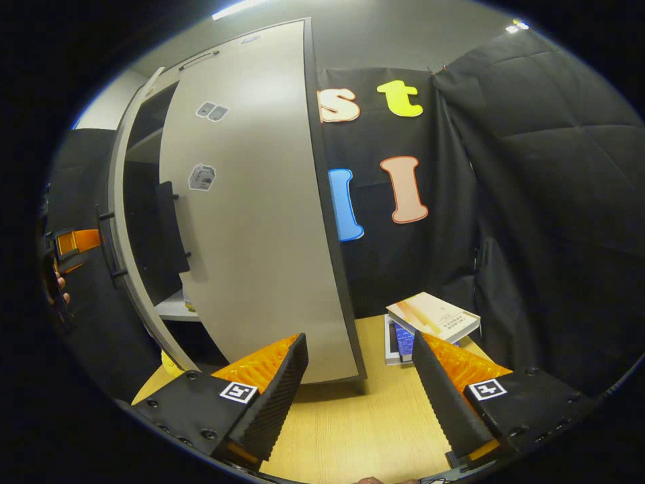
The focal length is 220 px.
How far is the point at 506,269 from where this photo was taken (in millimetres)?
589

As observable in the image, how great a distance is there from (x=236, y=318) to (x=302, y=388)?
333 millimetres

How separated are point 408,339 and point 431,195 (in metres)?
0.61

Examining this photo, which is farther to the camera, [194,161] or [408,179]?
[408,179]

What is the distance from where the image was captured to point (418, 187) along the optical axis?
0.75 m

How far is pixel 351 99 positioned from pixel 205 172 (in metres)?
0.79

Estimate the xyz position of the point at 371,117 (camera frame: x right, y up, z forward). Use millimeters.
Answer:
(175, 576, 716)

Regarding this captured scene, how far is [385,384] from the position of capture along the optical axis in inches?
15.82

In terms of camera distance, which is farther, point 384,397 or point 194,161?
point 384,397

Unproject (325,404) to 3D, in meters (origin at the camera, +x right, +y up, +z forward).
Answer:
(-0.016, -0.428, 0.365)

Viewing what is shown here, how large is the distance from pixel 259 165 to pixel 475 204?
2.693 ft

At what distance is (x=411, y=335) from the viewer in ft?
1.63

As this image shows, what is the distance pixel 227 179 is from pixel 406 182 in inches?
26.77

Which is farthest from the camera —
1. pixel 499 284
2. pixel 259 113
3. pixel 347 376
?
pixel 499 284

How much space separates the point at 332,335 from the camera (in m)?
0.31

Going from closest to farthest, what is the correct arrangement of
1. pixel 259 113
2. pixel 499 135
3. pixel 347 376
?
pixel 259 113, pixel 347 376, pixel 499 135

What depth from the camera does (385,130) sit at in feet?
2.37

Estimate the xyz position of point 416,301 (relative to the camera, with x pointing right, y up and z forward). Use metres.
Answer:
(0.292, -0.216, 0.609)

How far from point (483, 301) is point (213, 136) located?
3.392ft

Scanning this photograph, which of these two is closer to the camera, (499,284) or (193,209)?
(193,209)

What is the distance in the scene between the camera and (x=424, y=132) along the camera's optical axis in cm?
72.4

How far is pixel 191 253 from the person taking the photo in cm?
26.6

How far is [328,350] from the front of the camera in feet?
1.03
